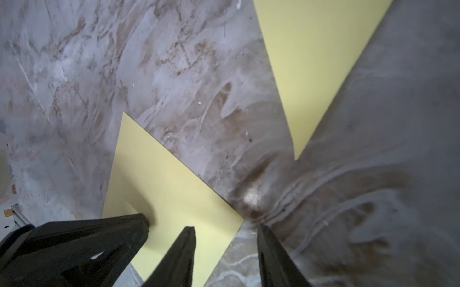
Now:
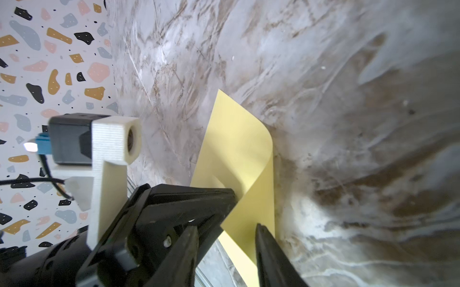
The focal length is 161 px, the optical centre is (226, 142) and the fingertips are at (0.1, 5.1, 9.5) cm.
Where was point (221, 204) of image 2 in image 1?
[124, 235]
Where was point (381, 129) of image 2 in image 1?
[237, 153]
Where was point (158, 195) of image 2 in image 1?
[40, 239]
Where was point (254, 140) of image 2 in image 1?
[159, 163]
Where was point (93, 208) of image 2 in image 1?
out of view
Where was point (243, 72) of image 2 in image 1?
[142, 99]
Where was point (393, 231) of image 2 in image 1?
[253, 230]
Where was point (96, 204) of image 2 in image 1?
out of view
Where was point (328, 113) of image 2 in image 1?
[207, 139]
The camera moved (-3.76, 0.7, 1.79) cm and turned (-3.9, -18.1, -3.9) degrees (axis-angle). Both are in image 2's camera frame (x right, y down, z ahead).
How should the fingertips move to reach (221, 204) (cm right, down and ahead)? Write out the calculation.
Same point in image 1: (124, 235)
Lens distortion: small
Without the rotation = (124, 235) rotated by (3.9, 18.1, 3.9) degrees = (183, 206)
Shift in x = 183 − 221 = -38 px
Pixels from centre = 183 − 226 = -43 px
Depth = (focal length × move right − pixels from centre × move ahead) ÷ shift = (161 × (-3.76) − (-43) × 1.79) ÷ (-38) = (-605.36 − (-76.97)) ÷ (-38) = -528.39 ÷ (-38) = 13.9 cm
Right of the camera ≈ -0.5 cm
Down from the camera ≈ 5.0 cm
Offset = (right, down, depth) − fingertips = (-0.5, 5.0, 13.9) − (0.1, 5.1, 9.5) = (-0.6, -0.1, 4.4) cm
Between the fingers? no
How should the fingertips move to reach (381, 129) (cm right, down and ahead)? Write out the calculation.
Same point in image 1: (237, 153)
Lens distortion: small
Without the rotation = (237, 153) rotated by (3.9, 18.1, 3.9) degrees = (290, 145)
Shift in x = 290 − 381 = -91 px
Pixels from centre = 290 − 226 = 64 px
Depth = (focal length × move right − pixels from centre × move ahead) ÷ shift = (161 × (-3.76) − 64 × 1.79) ÷ (-91) = (-605.36 − 114.56) ÷ (-91) = -719.92 ÷ (-91) = 7.9 cm
Right of the camera = (x − centre x) × depth ÷ focal length = (381 − 226) × 7.9 ÷ 161 = 7.6 cm
Down from the camera = (y − centre y) × depth ÷ focal length = (129 − 142) × 7.9 ÷ 161 = -0.6 cm
Offset = (right, down, depth) − fingertips = (7.6, -0.6, 7.9) − (0.1, 5.1, 9.5) = (7.5, -5.7, -1.6) cm
Between the fingers? no
